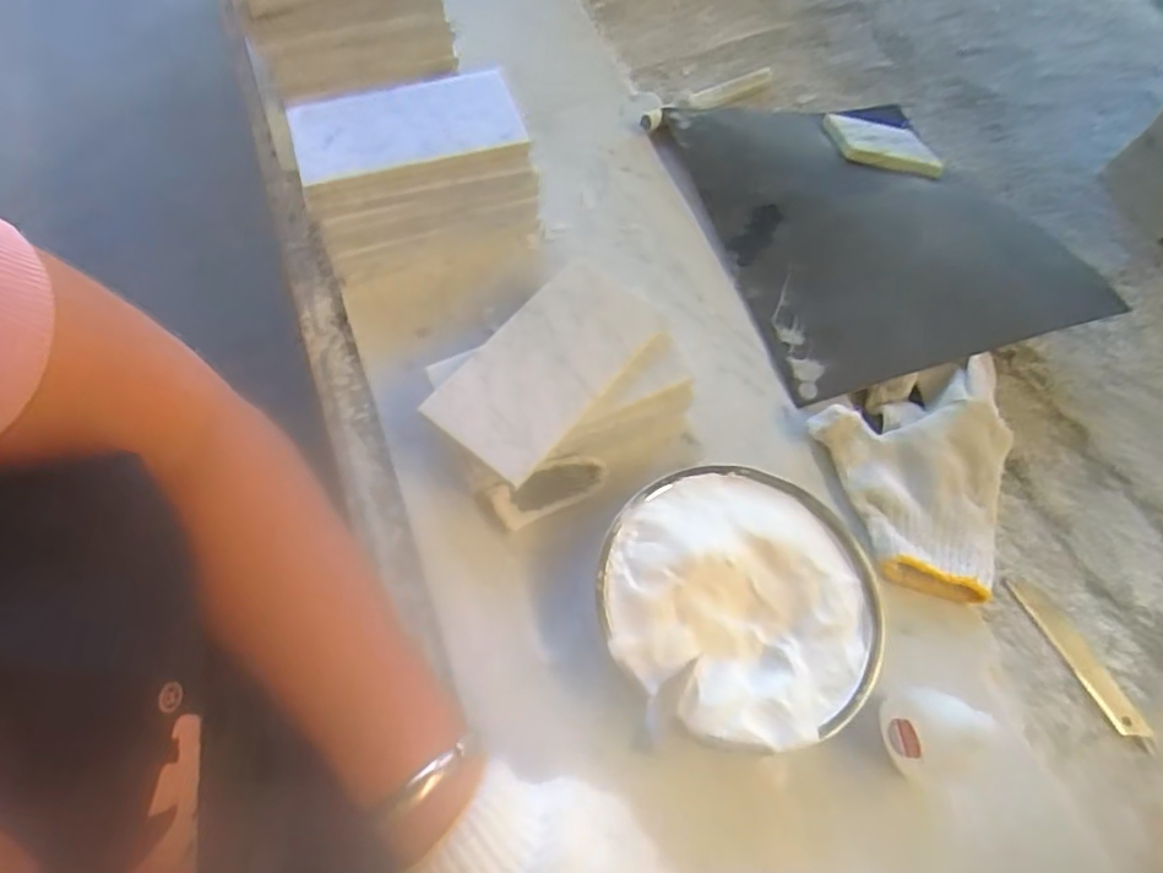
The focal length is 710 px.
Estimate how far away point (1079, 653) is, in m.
0.410
